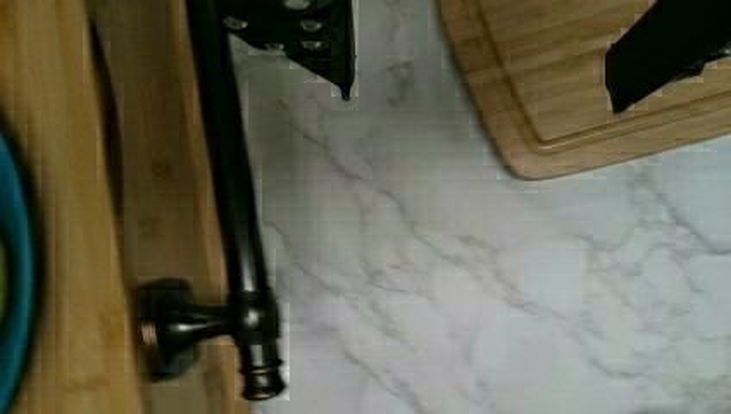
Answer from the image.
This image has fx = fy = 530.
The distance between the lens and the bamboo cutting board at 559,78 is 0.334 meters.
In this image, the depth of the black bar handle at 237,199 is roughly 0.286 meters.
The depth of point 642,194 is 0.340 meters.
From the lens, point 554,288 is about 0.347 meters away.
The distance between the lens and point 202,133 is 0.368 meters.
